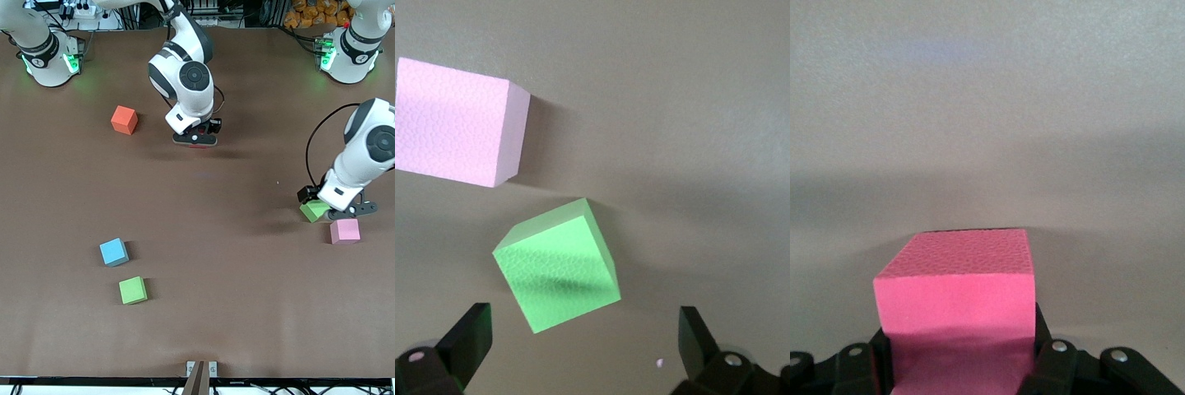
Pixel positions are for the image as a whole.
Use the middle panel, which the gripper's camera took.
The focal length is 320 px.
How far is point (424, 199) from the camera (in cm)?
24.3
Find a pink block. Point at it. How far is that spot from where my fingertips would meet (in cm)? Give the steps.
Where the fingertips would meet: pixel (585, 321), depth ≈ 16.4 cm
Pink block: pixel (455, 123), depth ≈ 17.3 cm
Forward = object depth − fingertip depth = 17.3 − 16.4 = 0.9 cm
Right of the fingertips ≈ -7.2 cm
Down from the fingertips ≈ -10.4 cm
Total distance = √(forward² + right² + down²) = √(0.9² + (-7.2)² + (-10.4)²) = 12.7 cm
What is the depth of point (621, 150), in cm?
24.2
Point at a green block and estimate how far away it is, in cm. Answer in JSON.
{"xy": [558, 264], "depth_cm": 19.4}
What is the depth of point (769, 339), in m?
0.281
